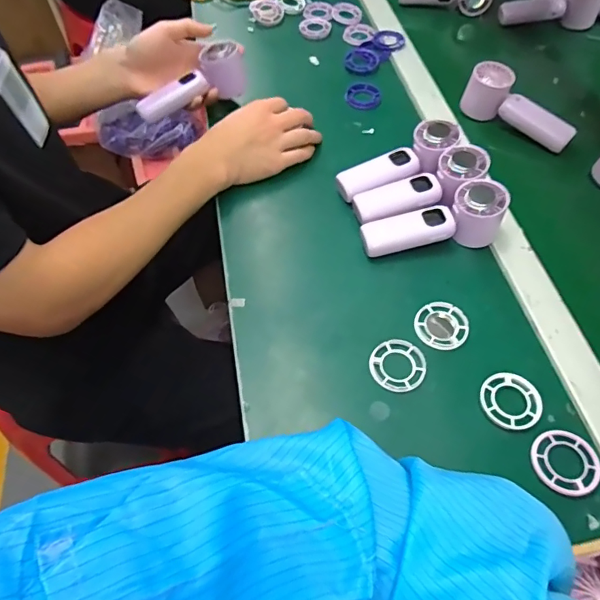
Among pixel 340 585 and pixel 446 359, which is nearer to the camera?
pixel 340 585

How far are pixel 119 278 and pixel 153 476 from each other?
0.308 m

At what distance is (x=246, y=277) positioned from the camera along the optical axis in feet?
1.655

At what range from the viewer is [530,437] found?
15.99 inches

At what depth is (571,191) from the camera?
632 millimetres

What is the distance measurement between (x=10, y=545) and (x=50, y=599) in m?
0.023

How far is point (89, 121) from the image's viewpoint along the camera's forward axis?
116.0 cm

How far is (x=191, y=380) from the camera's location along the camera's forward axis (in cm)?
71.1

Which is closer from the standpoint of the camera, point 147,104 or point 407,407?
point 407,407

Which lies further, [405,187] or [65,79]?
[65,79]

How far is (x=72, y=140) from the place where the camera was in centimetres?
114.9

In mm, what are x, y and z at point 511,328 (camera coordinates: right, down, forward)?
(211, 28, 466)

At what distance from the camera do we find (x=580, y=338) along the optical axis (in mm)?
460

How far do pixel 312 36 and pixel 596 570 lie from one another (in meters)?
0.795

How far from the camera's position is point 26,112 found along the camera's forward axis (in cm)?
50.7

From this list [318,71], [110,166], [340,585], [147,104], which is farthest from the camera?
[110,166]

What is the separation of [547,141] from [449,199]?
0.671ft

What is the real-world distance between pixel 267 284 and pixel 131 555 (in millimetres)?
342

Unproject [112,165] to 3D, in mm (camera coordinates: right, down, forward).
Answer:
(-518, -372, 1289)

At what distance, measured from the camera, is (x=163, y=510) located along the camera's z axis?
0.659ft

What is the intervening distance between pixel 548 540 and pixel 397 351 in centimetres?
22.4

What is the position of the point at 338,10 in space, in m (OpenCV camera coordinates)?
(0.068, -0.507, 0.814)

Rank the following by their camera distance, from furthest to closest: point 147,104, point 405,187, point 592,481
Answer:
point 147,104, point 405,187, point 592,481
